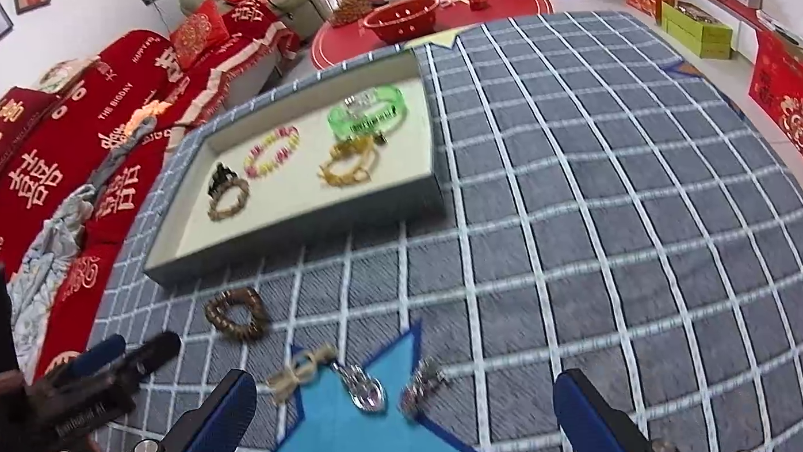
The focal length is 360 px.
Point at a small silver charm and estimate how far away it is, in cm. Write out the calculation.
Position in the image: (427, 376)
Edges: (401, 410), (437, 365)
Span in the image = sqrt((437 - 401)^2 + (410 - 365)^2) = 58 px
Real span: about 3.0 cm
Depth = focal length * real span / span in the image = 360 * 3.0 / 58 = 18.6 cm
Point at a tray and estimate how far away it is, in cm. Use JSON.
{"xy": [216, 244], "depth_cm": 24.4}
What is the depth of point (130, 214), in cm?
80.9
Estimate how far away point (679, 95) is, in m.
0.217
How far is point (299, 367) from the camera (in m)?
0.205
